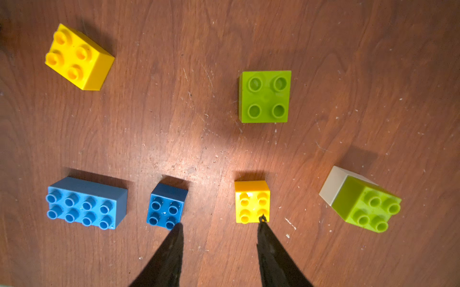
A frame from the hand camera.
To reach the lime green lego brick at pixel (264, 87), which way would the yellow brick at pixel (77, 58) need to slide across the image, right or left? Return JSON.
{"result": "right"}
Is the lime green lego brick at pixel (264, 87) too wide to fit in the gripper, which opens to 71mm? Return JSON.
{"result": false}
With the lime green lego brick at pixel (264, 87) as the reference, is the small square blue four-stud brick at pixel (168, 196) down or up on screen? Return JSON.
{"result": "down"}
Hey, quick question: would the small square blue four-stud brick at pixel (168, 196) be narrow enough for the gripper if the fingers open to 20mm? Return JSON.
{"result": false}
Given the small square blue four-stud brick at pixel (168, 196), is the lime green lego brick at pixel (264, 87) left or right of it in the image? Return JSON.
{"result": "right"}
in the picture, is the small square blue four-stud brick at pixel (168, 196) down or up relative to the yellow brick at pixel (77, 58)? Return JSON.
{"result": "down"}
